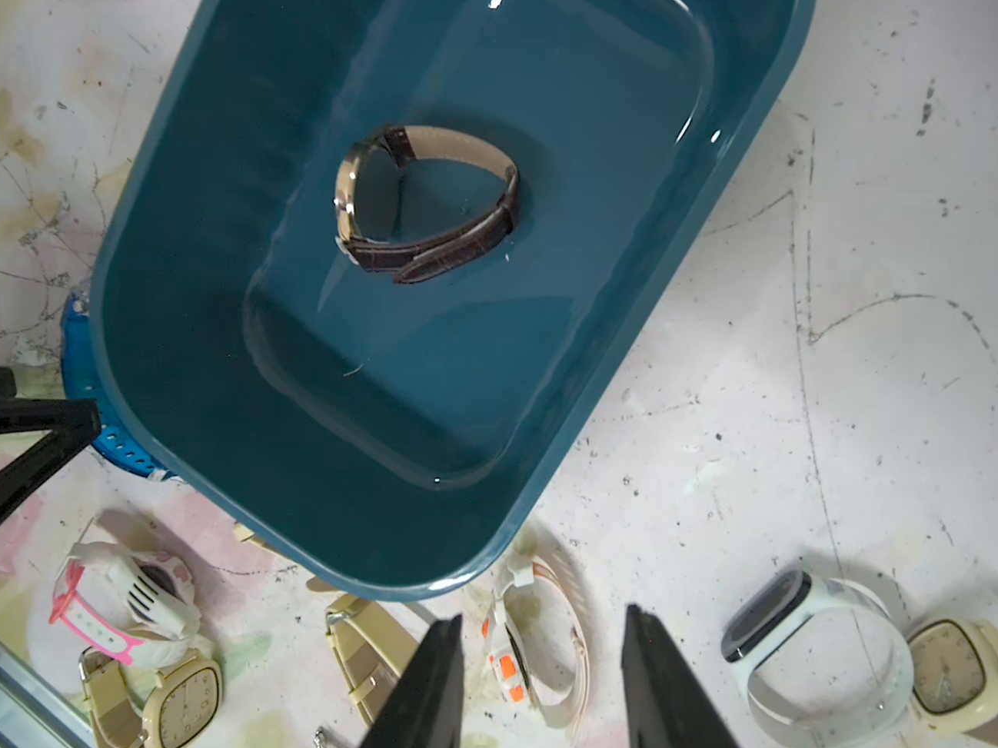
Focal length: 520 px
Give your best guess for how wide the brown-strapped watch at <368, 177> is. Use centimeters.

6.6 centimeters

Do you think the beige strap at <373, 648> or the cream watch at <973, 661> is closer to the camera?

Closer: the cream watch

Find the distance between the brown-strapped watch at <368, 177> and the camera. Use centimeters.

19.4 centimeters or so.

